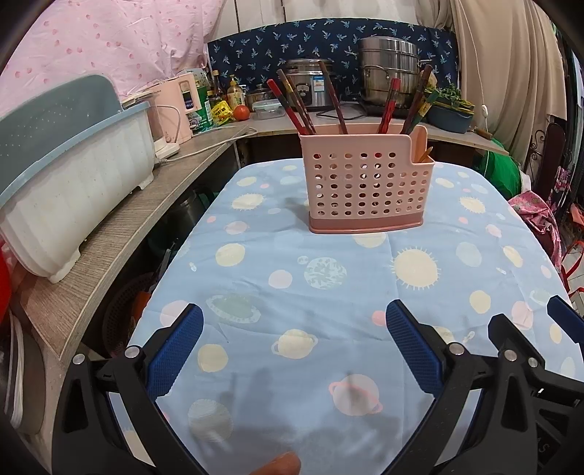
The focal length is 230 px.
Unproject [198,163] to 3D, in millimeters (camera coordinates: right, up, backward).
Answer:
(-210, 163, -452)

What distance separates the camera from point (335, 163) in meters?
0.258

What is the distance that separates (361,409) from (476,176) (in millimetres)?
600

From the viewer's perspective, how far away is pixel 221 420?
0.148 metres

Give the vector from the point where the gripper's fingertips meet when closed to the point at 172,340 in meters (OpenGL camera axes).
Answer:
(-0.050, -0.008, 0.053)

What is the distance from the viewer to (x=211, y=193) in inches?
28.08

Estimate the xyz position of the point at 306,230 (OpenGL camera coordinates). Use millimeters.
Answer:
(21, 11, -339)

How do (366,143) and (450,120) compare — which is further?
(450,120)

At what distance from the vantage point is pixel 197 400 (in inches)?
6.42

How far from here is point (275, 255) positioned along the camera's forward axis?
0.306m

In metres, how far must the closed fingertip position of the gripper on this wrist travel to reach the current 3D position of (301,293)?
0.128

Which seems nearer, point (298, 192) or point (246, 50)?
point (298, 192)

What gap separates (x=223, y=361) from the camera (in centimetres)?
19.6

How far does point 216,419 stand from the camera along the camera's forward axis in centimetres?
14.9

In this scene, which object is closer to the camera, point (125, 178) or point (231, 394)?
point (231, 394)

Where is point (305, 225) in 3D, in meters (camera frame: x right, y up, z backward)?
(0.019, 0.018, -0.347)

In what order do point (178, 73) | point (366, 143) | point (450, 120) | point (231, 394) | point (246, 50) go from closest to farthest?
point (231, 394) < point (366, 143) < point (450, 120) < point (178, 73) < point (246, 50)

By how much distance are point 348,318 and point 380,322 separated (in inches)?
1.35

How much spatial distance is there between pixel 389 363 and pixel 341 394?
0.055 metres

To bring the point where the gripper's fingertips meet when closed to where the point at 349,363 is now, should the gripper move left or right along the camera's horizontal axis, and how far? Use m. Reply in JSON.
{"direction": "right", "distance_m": 0.054}

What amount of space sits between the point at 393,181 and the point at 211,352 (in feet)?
0.977

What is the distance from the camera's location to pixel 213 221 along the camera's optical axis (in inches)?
15.24

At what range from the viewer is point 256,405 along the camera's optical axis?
6.35 inches

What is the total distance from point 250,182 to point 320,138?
27.8cm

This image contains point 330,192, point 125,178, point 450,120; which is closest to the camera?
point 330,192

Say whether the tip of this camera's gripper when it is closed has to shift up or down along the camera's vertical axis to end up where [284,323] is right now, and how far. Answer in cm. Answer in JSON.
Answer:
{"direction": "down", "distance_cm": 5.7}

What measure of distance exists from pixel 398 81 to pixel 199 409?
0.459 metres
